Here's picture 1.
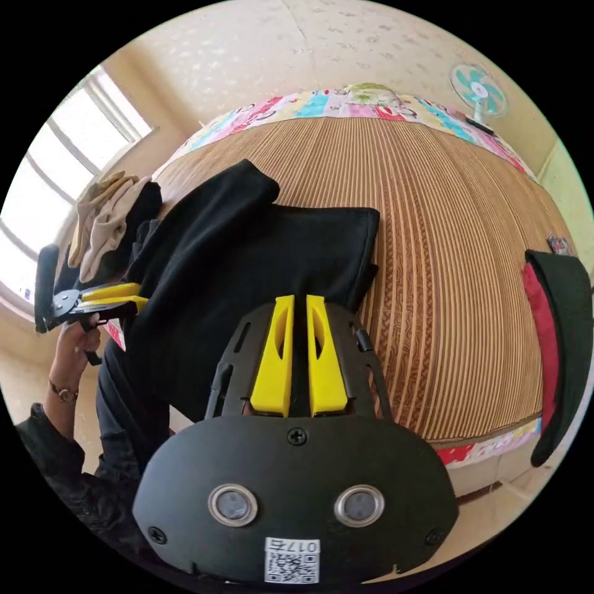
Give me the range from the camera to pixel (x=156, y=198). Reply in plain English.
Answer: 476 mm.
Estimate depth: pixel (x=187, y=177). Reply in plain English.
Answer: Looks like 526 mm.
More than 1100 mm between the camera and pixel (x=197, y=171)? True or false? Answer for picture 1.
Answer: False.
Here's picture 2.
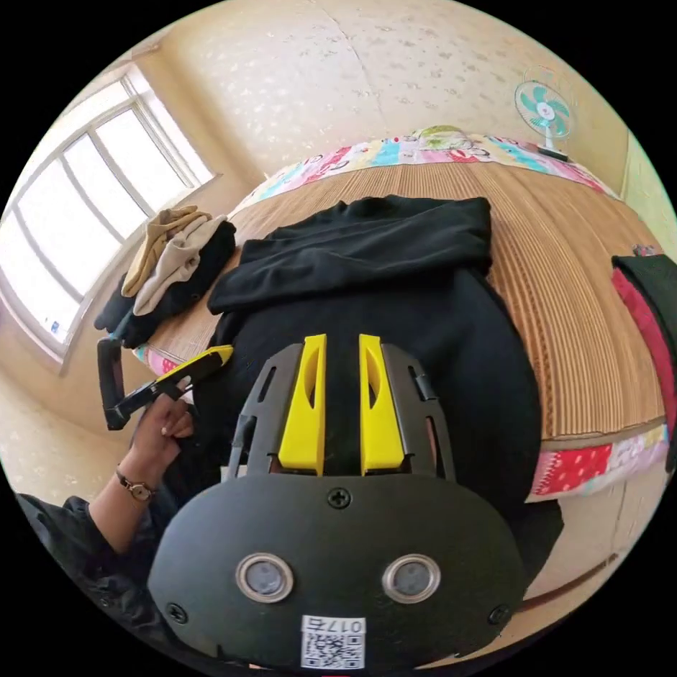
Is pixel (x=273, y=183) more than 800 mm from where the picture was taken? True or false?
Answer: True.
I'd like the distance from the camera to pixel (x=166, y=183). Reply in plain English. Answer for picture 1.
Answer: The camera is 603 mm from pixel (x=166, y=183).
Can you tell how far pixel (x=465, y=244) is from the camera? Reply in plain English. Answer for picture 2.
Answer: It's roughly 227 mm from the lens.
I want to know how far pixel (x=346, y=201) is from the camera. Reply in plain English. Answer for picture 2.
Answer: 561 mm, roughly.
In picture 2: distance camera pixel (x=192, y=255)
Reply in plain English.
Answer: It's roughly 492 mm from the lens.
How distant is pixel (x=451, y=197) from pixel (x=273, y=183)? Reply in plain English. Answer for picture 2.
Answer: About 1417 mm.
